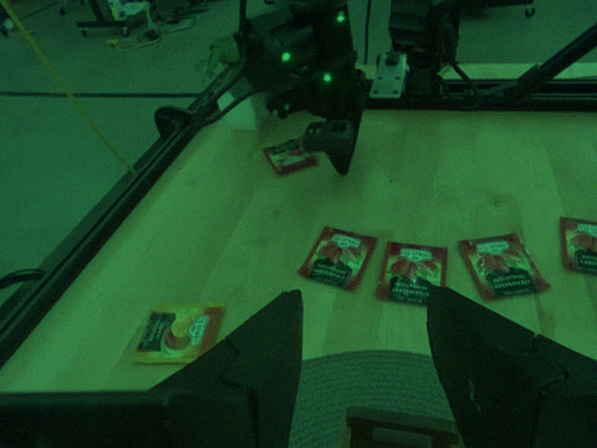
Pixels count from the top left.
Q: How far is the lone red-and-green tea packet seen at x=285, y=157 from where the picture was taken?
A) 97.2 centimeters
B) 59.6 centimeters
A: B) 59.6 centimeters
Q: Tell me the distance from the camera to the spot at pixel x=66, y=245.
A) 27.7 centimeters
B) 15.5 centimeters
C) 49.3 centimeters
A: C) 49.3 centimeters
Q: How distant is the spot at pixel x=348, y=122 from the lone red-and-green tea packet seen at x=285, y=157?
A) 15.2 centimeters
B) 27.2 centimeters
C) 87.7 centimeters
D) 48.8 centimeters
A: A) 15.2 centimeters
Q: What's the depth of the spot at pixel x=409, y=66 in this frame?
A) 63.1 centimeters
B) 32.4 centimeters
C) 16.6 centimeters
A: A) 63.1 centimeters
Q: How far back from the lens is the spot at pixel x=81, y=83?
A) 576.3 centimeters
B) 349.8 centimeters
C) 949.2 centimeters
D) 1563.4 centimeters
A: B) 349.8 centimeters
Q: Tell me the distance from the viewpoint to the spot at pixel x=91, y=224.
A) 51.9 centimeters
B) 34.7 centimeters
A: A) 51.9 centimeters
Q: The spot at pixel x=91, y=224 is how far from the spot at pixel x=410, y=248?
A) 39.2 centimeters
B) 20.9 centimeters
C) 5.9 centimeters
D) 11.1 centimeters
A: A) 39.2 centimeters
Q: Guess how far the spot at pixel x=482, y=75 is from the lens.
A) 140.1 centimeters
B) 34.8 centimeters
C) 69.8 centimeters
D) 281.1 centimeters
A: C) 69.8 centimeters
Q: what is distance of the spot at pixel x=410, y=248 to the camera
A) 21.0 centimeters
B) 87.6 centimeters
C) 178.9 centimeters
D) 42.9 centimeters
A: D) 42.9 centimeters
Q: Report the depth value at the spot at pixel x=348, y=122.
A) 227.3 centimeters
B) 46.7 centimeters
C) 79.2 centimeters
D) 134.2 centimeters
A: B) 46.7 centimeters
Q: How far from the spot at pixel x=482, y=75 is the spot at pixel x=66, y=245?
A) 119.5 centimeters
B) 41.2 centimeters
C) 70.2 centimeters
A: C) 70.2 centimeters
